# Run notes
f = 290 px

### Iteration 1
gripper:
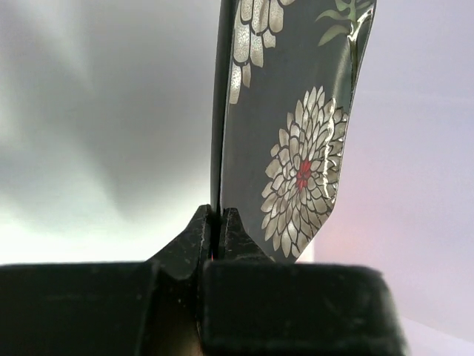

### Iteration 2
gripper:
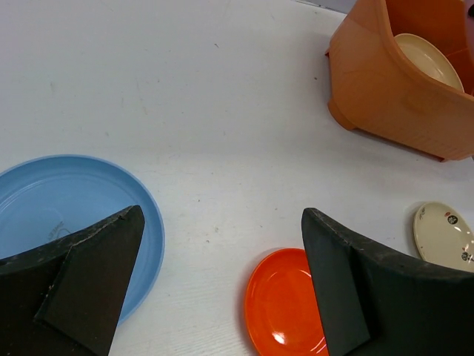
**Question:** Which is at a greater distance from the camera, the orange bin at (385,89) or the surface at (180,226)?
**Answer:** I think the orange bin at (385,89).

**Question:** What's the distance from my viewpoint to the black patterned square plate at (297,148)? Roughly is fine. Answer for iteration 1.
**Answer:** It's roughly 8 inches from the lens.

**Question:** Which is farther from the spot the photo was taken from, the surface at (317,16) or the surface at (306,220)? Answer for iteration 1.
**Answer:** The surface at (306,220) is further away.

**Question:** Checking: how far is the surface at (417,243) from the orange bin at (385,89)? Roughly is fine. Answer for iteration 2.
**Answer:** Approximately 10 inches.

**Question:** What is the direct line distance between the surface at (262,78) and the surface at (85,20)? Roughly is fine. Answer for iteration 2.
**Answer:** Estimated: 12 inches.

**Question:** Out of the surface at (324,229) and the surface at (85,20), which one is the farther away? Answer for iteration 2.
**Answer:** Looks like the surface at (85,20).

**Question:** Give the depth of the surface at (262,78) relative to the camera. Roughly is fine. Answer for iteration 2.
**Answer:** 20 inches or so.

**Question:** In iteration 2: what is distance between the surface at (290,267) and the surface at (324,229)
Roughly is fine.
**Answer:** Best guess: 12 inches.

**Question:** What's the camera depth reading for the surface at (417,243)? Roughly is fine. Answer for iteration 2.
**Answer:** The depth is 19 inches.

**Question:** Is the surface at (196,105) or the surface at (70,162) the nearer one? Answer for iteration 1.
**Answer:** The surface at (70,162) sits closer.

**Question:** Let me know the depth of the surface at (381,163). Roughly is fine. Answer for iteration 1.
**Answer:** 24 inches or so.

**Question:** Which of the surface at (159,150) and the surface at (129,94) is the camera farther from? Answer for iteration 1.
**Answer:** The farther one is the surface at (159,150).

